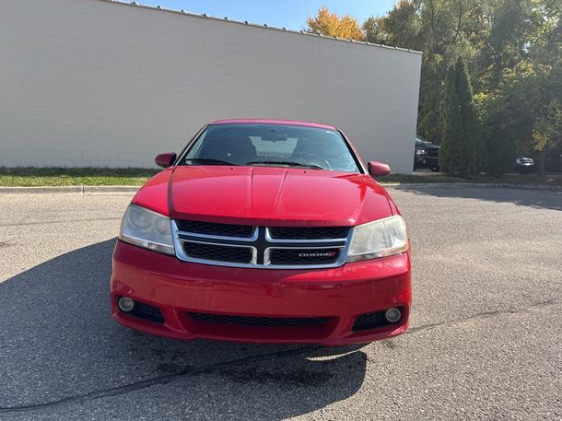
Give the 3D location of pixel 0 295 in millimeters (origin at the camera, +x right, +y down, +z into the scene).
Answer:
(-2342, 708, 3443)

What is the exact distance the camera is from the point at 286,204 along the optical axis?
2.46 metres

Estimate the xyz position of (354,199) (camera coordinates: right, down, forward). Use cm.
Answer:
(47, -7, 268)

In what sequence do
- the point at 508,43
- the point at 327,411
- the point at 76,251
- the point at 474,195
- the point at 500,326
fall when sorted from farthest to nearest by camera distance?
1. the point at 508,43
2. the point at 474,195
3. the point at 76,251
4. the point at 500,326
5. the point at 327,411

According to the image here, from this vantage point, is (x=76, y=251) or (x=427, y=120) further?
(x=427, y=120)

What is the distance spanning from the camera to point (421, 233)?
6585 millimetres

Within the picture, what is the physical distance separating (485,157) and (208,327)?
651 inches

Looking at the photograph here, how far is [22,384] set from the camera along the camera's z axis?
2.26m

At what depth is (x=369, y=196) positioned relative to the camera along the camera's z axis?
2799mm

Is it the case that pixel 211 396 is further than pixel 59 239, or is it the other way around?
pixel 59 239

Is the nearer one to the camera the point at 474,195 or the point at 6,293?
the point at 6,293

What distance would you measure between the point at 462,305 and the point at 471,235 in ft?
10.6

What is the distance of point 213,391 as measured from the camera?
2301 millimetres

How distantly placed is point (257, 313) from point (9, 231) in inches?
192

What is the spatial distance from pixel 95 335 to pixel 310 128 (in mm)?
2657

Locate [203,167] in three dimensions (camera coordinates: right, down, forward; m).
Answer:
(-0.62, -0.34, 3.28)

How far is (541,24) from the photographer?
20.0 m

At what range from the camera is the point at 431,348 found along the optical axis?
2.91m

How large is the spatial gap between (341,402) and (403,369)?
22.4 inches

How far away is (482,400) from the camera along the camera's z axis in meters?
2.35

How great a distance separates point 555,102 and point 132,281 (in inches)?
676

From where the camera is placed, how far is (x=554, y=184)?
52.4 ft

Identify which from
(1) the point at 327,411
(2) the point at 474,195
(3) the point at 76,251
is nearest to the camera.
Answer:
(1) the point at 327,411
